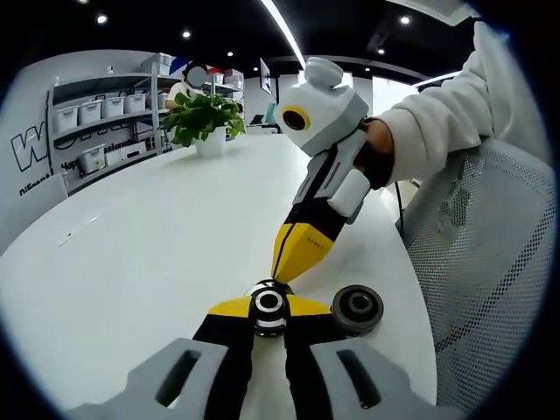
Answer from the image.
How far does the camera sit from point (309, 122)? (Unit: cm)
15cm

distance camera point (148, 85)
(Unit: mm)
1780mm

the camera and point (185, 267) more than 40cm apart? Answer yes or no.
no

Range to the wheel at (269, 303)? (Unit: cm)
13cm

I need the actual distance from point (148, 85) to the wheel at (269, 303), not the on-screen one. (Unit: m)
3.23m

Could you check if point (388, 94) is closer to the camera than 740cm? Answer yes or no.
yes

